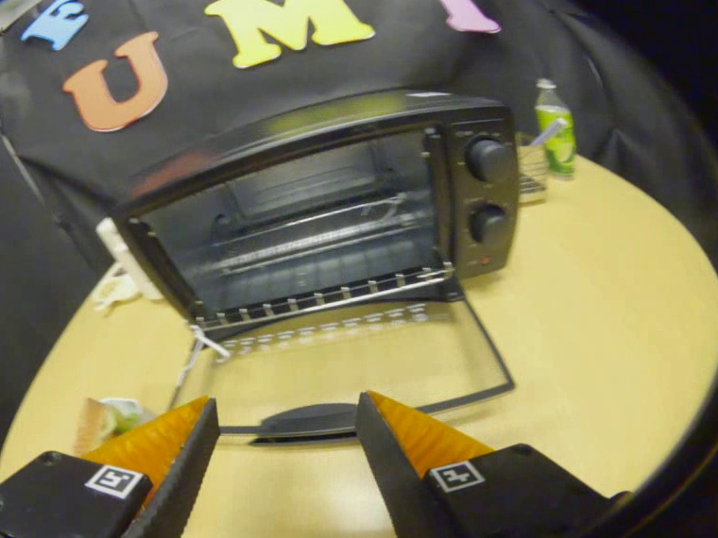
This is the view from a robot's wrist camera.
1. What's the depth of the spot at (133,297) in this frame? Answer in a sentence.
The range from the camera to the spot at (133,297) is 0.447 meters.
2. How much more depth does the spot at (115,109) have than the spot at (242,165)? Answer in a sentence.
The spot at (115,109) is more remote from the camera than the spot at (242,165) by 0.353 meters.
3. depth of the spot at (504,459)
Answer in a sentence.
In camera coordinates, the spot at (504,459) has a depth of 0.072 meters.
